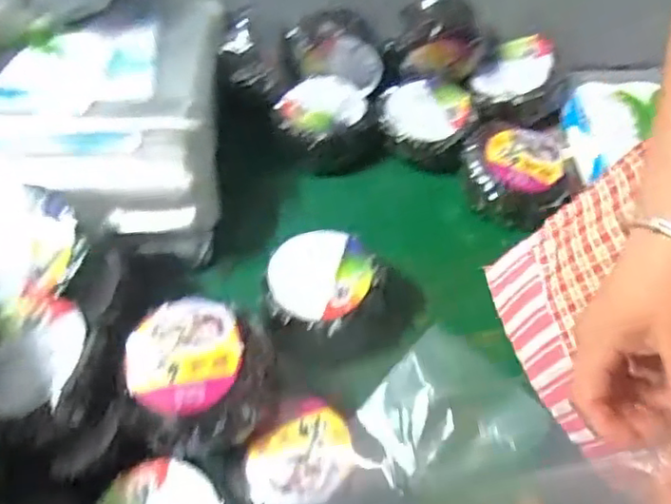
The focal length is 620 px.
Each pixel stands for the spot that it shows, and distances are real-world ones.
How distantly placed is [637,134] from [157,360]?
92.8 centimetres

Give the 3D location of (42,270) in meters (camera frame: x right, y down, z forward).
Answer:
(-0.389, 0.025, 0.825)

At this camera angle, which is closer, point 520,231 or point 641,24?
point 520,231

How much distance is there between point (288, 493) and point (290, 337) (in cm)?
23.0

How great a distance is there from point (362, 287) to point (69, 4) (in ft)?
2.217

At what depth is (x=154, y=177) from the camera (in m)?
0.949

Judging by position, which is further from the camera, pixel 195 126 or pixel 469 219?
pixel 469 219

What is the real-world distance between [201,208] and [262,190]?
0.172 meters

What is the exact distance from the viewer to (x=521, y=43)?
47.02 inches

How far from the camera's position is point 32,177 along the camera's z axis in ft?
2.953

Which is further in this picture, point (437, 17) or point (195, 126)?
point (437, 17)

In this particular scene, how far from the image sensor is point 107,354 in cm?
92.2

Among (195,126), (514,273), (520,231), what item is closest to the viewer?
(514,273)

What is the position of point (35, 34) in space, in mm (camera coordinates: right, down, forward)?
(-483, -350, 1003)

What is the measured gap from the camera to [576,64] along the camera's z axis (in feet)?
4.240

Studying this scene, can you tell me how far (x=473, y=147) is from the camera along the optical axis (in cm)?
108.8

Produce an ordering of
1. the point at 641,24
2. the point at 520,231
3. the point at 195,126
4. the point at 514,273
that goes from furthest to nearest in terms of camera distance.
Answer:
the point at 641,24, the point at 520,231, the point at 195,126, the point at 514,273

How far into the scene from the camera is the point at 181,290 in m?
1.006

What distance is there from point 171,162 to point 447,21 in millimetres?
574

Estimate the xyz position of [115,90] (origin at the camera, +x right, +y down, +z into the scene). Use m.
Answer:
(-0.369, -0.271, 1.045)

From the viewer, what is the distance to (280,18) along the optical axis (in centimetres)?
124.6

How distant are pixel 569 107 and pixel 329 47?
0.478 metres

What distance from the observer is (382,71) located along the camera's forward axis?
120.1 cm
